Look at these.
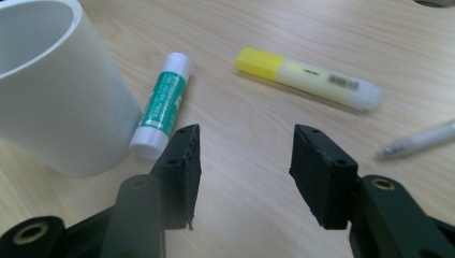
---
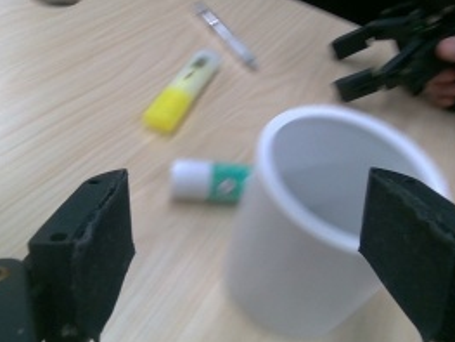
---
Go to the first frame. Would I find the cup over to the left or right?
left
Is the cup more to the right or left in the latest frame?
right
